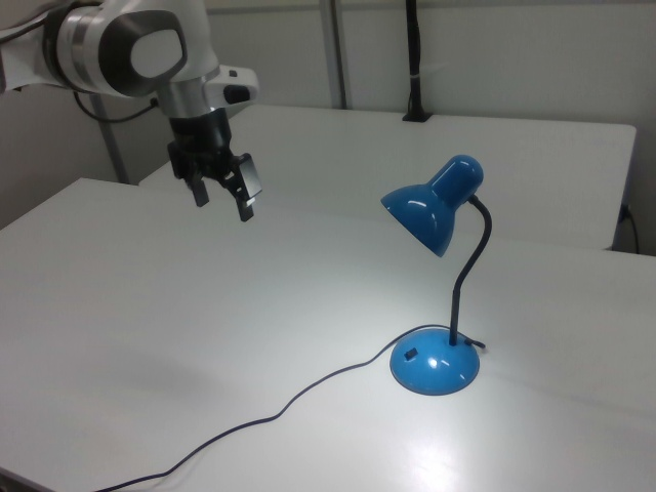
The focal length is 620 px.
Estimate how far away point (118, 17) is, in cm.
65.8
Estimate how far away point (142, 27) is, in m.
0.666
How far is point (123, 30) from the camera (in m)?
0.654
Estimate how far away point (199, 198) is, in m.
0.930
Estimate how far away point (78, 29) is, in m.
0.669
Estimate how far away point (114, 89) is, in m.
0.679
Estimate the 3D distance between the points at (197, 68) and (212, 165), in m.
0.140
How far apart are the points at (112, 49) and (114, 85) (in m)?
0.039
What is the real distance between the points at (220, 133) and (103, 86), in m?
0.175
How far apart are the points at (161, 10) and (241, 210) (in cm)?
28.6
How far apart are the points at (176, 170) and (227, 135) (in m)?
0.123
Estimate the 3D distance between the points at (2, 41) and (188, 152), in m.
0.245
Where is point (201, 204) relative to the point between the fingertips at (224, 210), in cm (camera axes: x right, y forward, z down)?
-3.9, 1.9, -1.0
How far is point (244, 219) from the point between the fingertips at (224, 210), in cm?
5.0
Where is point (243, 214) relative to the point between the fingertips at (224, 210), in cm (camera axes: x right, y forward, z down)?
3.2, -3.8, 0.8
